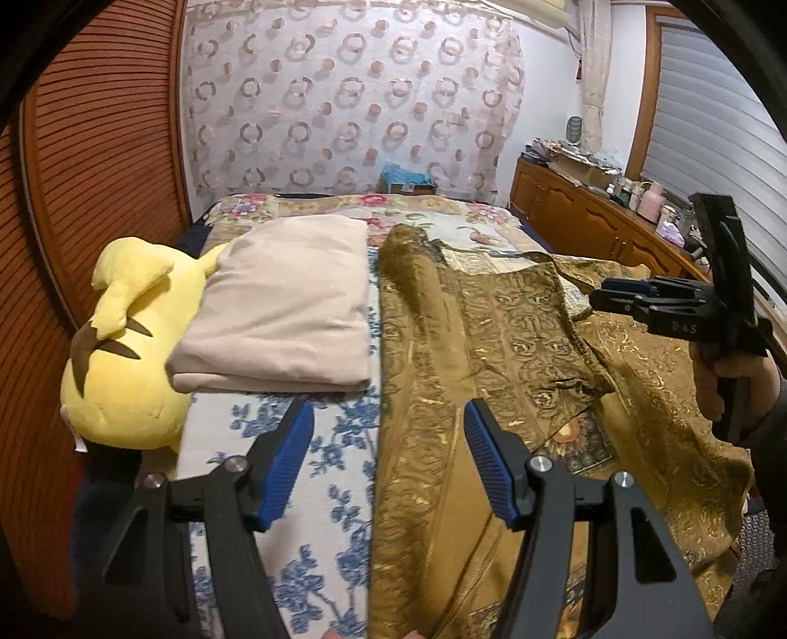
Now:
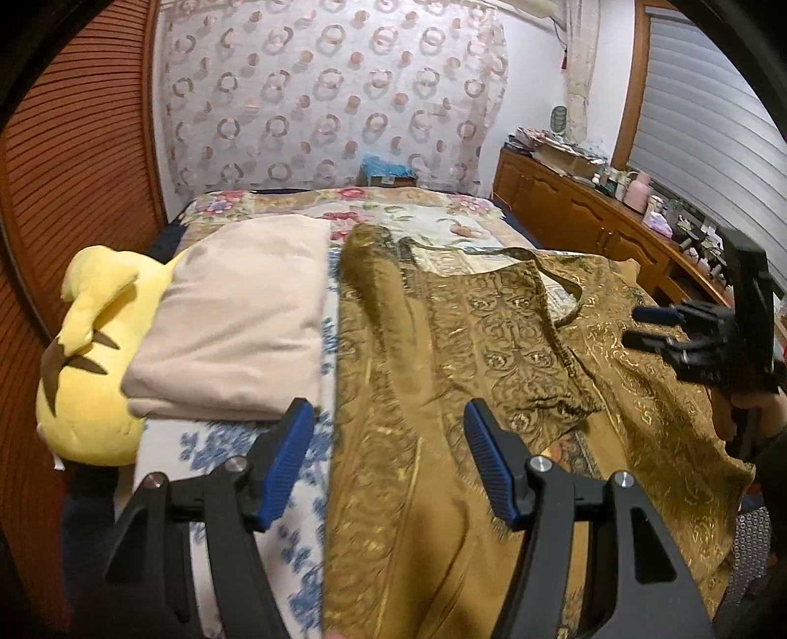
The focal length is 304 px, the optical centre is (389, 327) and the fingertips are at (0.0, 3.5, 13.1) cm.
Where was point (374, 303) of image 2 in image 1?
[414, 294]
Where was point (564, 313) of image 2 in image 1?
[580, 310]
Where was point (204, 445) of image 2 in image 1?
[256, 415]
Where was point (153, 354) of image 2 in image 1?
[205, 331]
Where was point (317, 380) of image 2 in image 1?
[367, 357]
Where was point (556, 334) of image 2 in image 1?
[573, 327]
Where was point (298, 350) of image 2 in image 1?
[349, 330]
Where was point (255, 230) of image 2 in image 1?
[298, 226]
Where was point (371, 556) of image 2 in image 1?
[418, 509]
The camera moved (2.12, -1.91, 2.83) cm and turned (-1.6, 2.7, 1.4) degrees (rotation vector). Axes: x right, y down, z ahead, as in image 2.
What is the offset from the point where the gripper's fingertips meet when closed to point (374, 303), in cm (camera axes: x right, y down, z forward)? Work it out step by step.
Match in image 1: (414, 294)
Lens distortion: small
Without the rotation = (414, 294) rotated by (1.6, -2.7, -1.4) degrees = (399, 285)
Disparity in x = 399 - 374 = 25 px
Pixels from centre = 399 - 389 = 10 px
Depth = (focal length × move right - pixels from centre × move ahead) / disparity = (304 × 2.12 - 10 × 2.83) / 25 = (644.48 - 28.3) / 25 = 616.18 / 25 = 24.6 cm
Right of the camera = (x - centre x) × depth / focal length = (374 - 389) × 24.6 / 304 = -1.2 cm
Down from the camera = (y - centre y) × depth / focal length = (303 - 327) × 24.6 / 304 = -1.9 cm
From the fingertips = (right, down, depth) - fingertips = (-1.2, -1.9, 24.6) - (0.0, 3.5, 13.1) = (-1.2, -5.4, 11.5) cm
Between the fingers? no
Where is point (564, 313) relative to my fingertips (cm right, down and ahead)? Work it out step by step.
Match in image 1: (580, 310)
Lens distortion: too large to triangulate
Depth ≈ 28.6 cm
Right of the camera ≈ 18.6 cm
Down from the camera ≈ -1.4 cm
From the fingertips = (right, down, depth) - fingertips = (18.6, -1.4, 28.6) - (0.0, 3.5, 13.1) = (18.6, -4.9, 15.5) cm
Between the fingers? no
